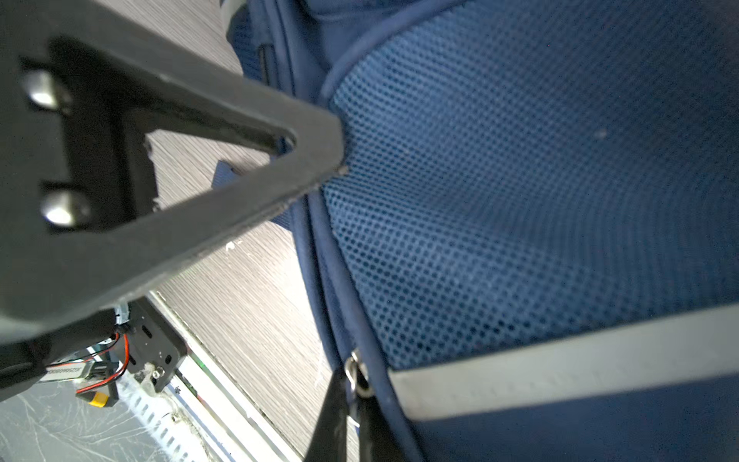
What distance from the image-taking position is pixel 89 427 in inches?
12.53

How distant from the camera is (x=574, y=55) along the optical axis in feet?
0.212

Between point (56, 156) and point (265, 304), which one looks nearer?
point (56, 156)

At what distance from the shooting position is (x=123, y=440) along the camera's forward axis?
0.998 feet

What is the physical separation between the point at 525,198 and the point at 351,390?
68mm

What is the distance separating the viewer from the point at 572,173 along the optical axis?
61 millimetres

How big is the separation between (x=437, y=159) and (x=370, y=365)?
0.053 m

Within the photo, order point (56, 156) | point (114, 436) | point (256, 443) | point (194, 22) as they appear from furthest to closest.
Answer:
1. point (114, 436)
2. point (256, 443)
3. point (194, 22)
4. point (56, 156)

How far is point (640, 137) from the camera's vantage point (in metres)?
0.061

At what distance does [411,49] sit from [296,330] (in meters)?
0.218

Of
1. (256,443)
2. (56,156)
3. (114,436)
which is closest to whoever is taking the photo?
(56,156)

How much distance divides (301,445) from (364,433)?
232 millimetres

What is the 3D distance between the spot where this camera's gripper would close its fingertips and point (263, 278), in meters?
0.164

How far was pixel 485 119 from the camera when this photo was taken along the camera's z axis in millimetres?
66

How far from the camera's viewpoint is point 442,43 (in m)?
0.069

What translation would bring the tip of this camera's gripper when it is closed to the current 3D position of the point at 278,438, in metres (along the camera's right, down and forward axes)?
(-0.075, 0.137, 0.156)

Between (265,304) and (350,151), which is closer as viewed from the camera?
(350,151)

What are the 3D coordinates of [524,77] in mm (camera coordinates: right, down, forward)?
(42, -36, 65)

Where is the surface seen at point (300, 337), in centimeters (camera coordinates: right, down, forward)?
(-5.1, 8.8, 23.2)

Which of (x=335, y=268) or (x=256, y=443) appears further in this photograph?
(x=256, y=443)

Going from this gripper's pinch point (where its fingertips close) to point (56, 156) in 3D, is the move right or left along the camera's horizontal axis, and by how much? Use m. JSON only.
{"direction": "left", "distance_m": 0.059}

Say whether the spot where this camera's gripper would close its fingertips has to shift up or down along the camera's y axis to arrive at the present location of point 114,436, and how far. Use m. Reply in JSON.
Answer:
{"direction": "down", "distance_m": 0.179}

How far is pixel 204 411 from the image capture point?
0.272 m

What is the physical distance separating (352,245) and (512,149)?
0.152ft

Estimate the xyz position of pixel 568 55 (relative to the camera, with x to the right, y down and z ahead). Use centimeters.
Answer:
(5.3, -4.1, 6.5)

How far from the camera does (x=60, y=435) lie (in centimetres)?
33.7
